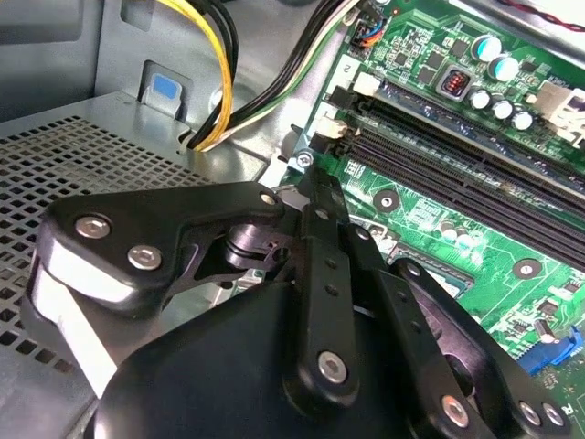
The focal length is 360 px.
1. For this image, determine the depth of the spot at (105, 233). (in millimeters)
70 mm
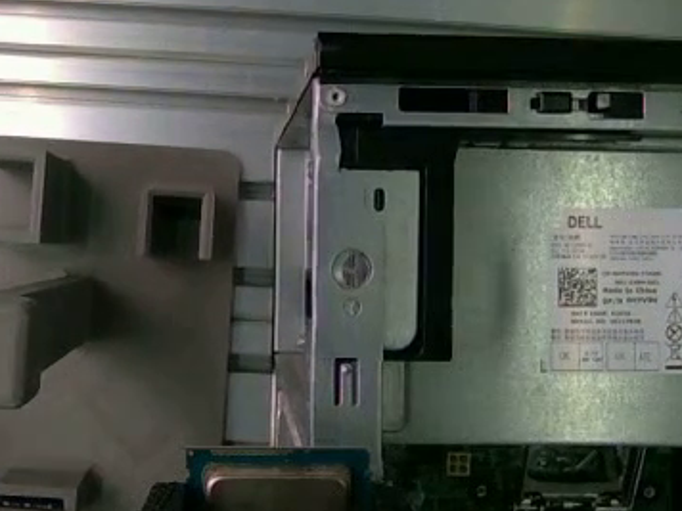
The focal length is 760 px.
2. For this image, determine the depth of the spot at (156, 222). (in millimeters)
315 mm
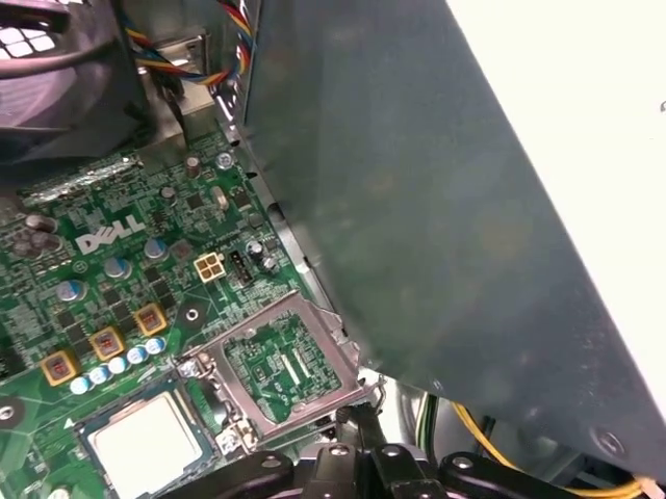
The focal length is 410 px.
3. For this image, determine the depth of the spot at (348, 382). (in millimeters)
194 mm
